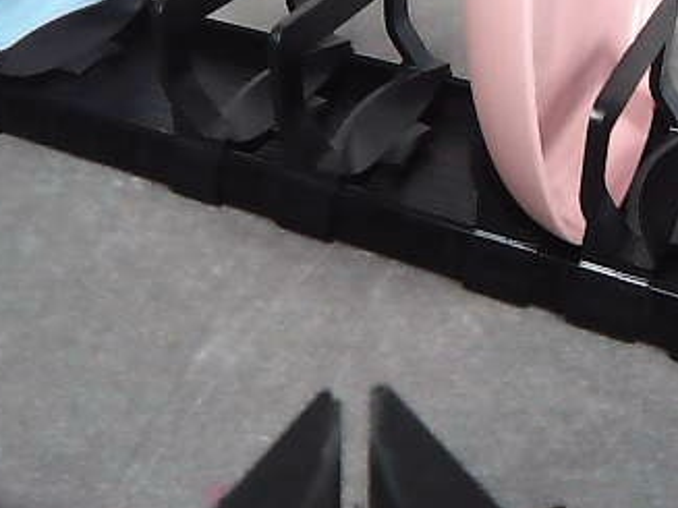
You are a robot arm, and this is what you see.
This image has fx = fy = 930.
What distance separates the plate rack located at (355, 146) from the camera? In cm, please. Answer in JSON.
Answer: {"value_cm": 36.1}
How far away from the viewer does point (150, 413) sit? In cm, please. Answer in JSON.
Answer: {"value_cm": 28.0}
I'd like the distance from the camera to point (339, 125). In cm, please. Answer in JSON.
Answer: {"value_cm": 40.3}
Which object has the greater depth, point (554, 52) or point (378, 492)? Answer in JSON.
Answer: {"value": "point (554, 52)"}
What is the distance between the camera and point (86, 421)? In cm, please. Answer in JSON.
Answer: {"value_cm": 27.8}
